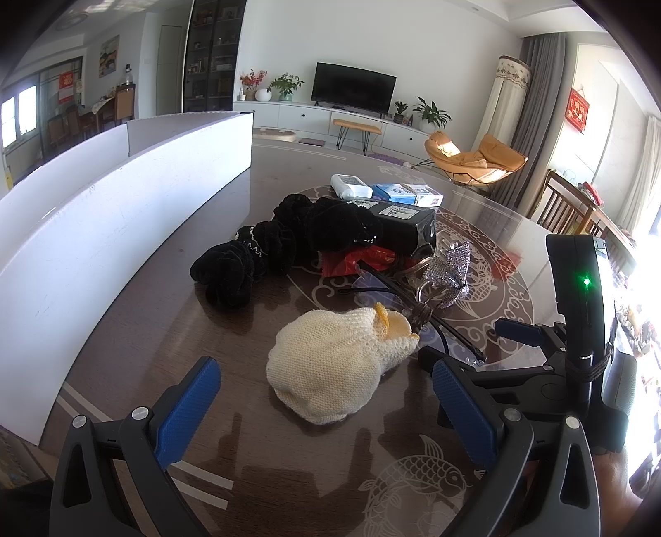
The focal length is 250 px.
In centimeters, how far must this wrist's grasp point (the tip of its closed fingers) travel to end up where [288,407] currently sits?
5.5

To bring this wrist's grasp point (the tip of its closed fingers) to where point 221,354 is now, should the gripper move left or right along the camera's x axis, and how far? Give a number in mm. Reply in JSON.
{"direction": "left", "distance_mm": 75}

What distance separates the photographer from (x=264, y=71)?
2168 mm

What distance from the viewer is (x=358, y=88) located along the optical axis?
2.152 meters

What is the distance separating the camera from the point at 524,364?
0.624 ft

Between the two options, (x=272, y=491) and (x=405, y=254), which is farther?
(x=405, y=254)

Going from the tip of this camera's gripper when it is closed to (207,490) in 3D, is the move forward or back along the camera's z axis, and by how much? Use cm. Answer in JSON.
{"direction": "back", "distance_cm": 2.8}

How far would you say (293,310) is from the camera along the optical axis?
0.694 feet

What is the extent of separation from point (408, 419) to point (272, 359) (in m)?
0.104

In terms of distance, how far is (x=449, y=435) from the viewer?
0.147 meters

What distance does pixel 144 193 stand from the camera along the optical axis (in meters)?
0.187

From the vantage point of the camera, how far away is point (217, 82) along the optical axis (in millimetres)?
2237

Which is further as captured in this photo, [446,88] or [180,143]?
[446,88]

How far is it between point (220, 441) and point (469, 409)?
0.139m

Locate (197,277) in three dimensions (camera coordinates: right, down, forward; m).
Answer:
(-0.103, -0.008, 0.189)

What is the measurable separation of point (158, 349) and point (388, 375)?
177 mm

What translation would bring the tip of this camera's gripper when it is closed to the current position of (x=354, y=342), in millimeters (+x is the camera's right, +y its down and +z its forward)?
(17, -4, 8)

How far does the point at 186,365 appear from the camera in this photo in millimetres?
160

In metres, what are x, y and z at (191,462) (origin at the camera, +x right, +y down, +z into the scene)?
(-0.082, 0.108, 0.113)

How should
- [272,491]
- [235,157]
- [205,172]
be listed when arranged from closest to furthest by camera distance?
1. [272,491]
2. [205,172]
3. [235,157]

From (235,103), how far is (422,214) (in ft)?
10.587

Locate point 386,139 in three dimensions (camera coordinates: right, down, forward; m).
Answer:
(0.669, -1.568, 2.343)

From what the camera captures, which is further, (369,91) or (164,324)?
(369,91)

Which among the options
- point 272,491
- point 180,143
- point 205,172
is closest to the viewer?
point 272,491

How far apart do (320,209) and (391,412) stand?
0.167 metres

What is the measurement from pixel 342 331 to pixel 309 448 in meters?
0.078

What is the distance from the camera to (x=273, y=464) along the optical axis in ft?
0.408
